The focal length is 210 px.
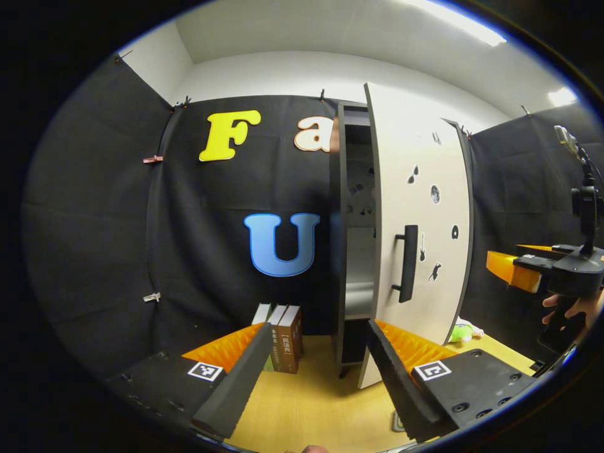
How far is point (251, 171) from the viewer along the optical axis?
85.4 cm

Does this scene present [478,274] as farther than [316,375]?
Yes

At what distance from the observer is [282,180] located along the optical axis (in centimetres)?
87.0

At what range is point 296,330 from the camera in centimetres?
59.2

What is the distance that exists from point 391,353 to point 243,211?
840mm

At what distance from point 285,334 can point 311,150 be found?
2.805ft

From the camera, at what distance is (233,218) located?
845 mm

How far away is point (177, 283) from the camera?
2.511 feet

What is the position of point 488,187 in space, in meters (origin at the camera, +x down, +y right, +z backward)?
(-0.292, 1.167, -0.837)

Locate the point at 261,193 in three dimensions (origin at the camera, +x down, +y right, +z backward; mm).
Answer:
(-164, -179, -860)

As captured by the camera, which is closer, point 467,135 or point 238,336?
point 238,336

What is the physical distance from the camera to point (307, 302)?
0.871 meters

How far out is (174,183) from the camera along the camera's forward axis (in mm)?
773

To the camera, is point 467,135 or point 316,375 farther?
point 467,135

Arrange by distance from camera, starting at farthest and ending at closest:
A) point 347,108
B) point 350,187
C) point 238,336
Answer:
point 350,187
point 347,108
point 238,336

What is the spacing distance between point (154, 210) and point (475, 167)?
6.113ft

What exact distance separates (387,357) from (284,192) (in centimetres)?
83.7

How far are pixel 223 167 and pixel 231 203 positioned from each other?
195 mm

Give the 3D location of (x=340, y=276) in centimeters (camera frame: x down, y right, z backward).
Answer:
(13.6, 9.1, -46.1)

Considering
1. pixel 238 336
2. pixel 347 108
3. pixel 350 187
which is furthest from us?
pixel 350 187

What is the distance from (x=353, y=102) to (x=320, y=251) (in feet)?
2.208

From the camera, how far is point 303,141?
88.8cm

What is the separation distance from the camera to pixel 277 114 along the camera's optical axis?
875 mm
